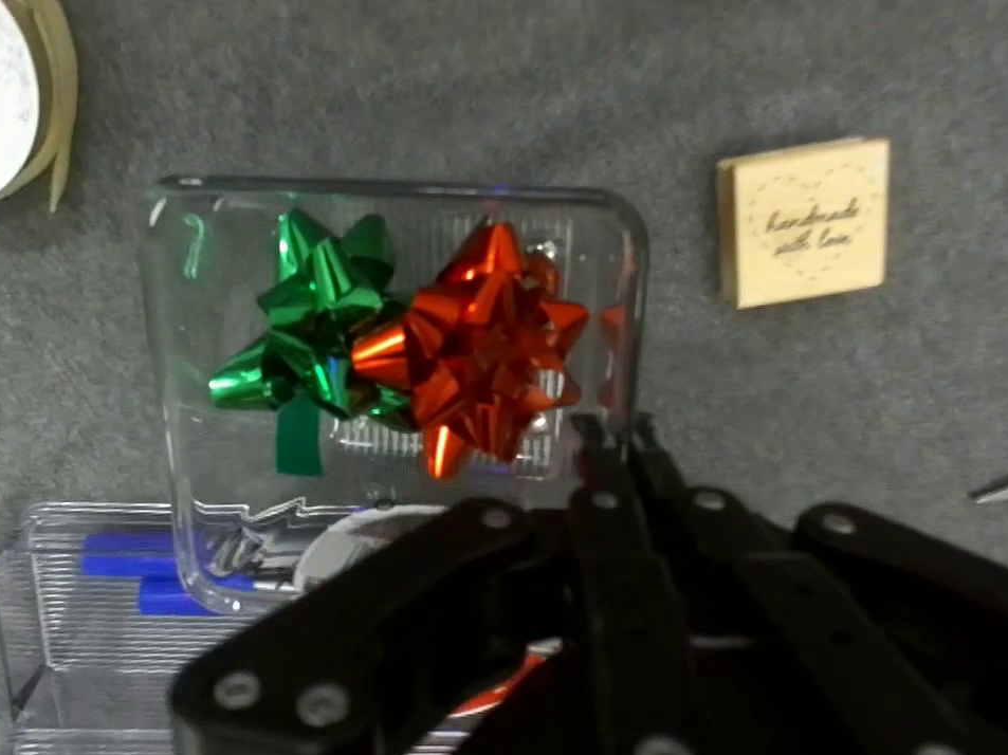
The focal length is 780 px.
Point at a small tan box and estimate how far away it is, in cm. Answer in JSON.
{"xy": [806, 226], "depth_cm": 26.9}
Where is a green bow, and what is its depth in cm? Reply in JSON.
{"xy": [330, 286], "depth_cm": 20.7}
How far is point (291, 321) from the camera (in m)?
0.208
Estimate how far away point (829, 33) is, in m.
0.270
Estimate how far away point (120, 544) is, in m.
0.323
